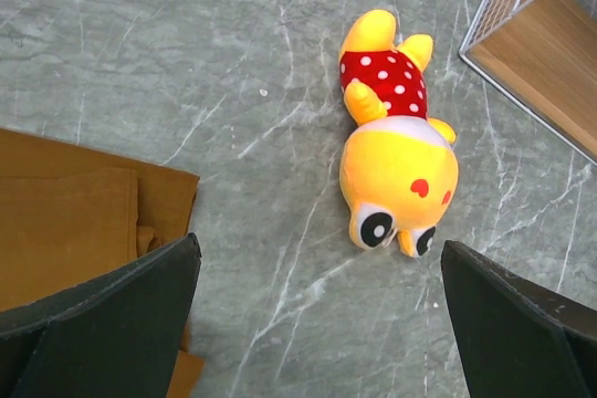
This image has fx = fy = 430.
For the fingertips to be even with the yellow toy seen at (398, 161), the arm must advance 14.9 cm.
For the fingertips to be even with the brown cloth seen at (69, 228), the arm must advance 6.4 cm.
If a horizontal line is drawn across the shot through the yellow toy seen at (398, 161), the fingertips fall below it.
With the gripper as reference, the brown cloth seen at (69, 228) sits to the left.
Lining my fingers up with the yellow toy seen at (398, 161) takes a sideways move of 5.1 cm right.
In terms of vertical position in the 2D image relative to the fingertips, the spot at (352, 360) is further down.
